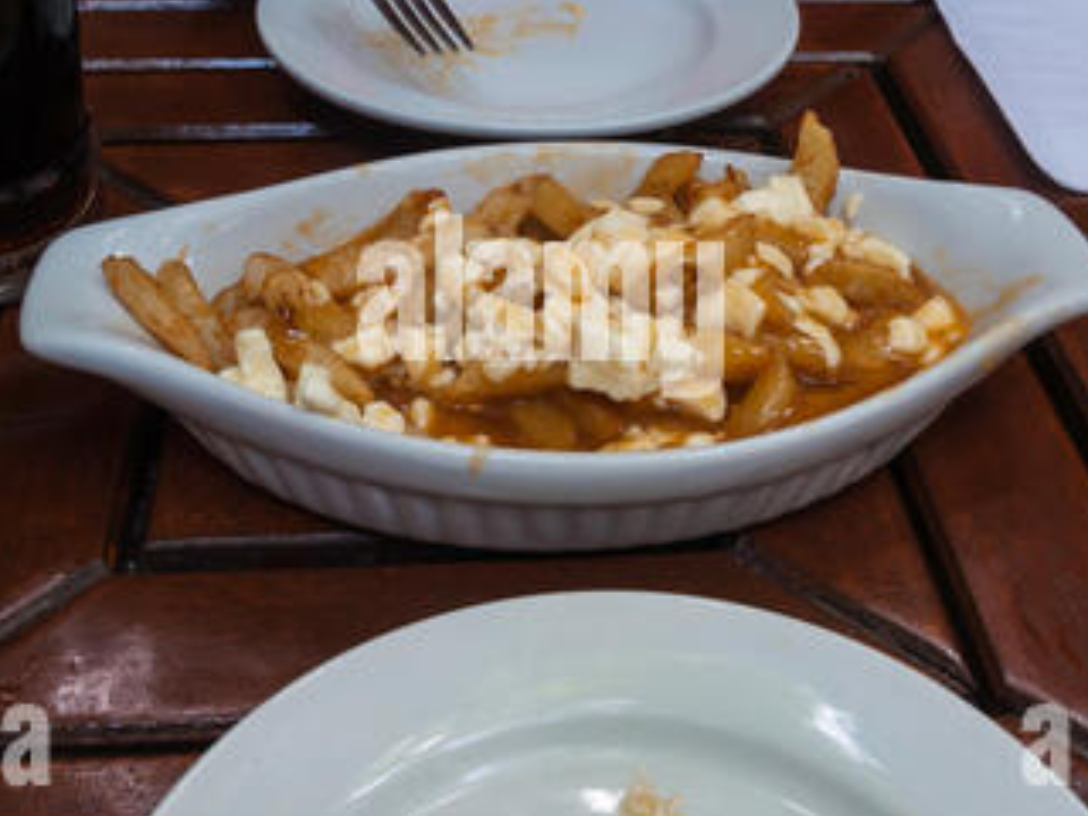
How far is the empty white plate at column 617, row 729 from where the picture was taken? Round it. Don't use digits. seventeen inches
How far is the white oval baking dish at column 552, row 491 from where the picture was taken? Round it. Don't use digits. eighteen inches
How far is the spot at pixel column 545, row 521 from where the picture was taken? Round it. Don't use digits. nineteen inches
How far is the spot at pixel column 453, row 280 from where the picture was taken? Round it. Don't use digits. twenty inches
